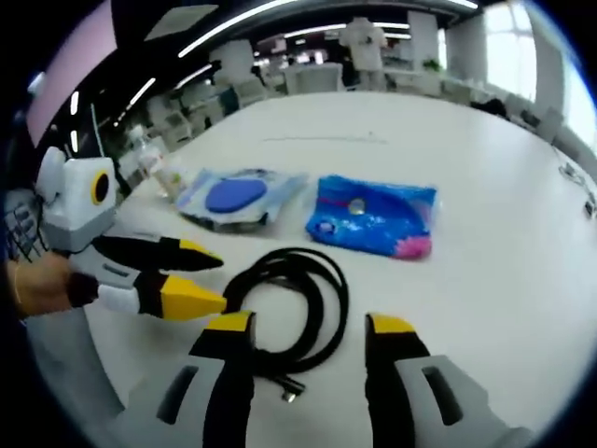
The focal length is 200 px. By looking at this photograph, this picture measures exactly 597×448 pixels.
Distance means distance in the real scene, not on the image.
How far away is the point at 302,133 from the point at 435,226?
0.355 meters

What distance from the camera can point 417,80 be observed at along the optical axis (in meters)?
1.766

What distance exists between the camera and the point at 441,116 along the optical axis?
43.5 cm

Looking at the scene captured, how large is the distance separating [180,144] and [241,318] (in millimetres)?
3574

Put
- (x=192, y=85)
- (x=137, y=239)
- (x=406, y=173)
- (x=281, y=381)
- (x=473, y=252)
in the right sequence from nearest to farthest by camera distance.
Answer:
(x=281, y=381), (x=137, y=239), (x=473, y=252), (x=406, y=173), (x=192, y=85)

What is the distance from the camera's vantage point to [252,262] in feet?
0.654

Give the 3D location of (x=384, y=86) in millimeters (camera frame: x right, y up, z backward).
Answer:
(1014, 1864, -1979)

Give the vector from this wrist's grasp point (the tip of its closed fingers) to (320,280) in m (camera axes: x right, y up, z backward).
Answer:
(0.000, 0.008, -0.044)

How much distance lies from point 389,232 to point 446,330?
11.0cm

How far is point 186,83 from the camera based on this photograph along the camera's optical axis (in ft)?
10.777

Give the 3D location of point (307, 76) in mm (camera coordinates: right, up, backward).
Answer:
(-4, 1184, -1217)

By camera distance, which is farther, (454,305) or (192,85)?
(192,85)

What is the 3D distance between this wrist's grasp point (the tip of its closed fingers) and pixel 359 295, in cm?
4.3

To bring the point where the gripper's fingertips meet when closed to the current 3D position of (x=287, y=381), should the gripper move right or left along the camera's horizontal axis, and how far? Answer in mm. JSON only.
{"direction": "left", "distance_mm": 25}

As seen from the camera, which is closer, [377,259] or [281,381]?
[281,381]

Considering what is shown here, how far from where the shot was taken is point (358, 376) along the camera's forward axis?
0.111 m

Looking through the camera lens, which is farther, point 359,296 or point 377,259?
point 377,259

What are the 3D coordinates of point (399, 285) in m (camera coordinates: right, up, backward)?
(0.080, -0.050, -0.154)

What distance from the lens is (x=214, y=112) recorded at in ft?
11.006

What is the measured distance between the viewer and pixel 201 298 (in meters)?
0.111

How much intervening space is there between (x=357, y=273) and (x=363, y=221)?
0.192ft

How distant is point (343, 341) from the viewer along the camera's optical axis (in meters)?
0.133

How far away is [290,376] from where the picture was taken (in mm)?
119

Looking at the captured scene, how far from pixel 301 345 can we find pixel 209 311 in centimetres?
7.0

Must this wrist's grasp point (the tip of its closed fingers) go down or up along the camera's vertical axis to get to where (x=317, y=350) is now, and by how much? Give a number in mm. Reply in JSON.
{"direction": "down", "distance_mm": 39}

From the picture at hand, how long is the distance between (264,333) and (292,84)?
5.392 ft

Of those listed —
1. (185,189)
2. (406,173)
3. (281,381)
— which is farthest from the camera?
(185,189)
